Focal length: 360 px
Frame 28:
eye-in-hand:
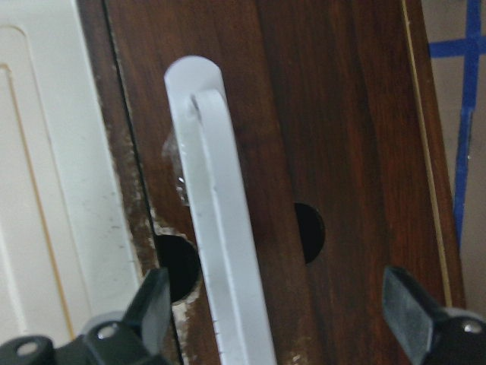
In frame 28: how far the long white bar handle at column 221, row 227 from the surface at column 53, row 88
About 0.121 m.
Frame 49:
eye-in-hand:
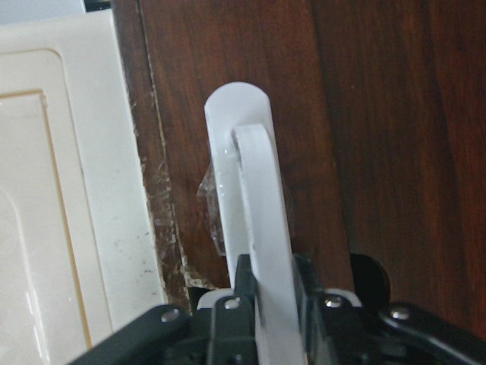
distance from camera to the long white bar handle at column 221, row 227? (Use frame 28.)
About 0.158 m.
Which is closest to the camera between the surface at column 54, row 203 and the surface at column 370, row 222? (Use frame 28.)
The surface at column 54, row 203.
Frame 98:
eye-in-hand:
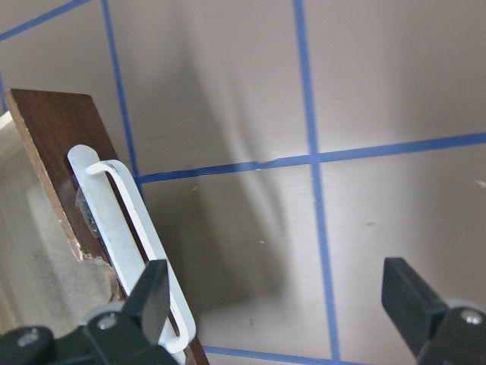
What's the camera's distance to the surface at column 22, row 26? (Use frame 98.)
About 0.490 m.
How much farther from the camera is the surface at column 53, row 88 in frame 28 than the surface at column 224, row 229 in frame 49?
0.033 m.
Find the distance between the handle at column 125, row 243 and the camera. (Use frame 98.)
About 0.277 m.
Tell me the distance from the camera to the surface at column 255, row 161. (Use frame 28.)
About 0.202 m.
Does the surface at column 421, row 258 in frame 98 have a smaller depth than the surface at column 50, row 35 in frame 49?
No.
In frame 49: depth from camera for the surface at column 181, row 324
About 0.103 m.
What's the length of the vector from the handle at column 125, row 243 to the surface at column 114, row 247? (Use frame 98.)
About 0.010 m.
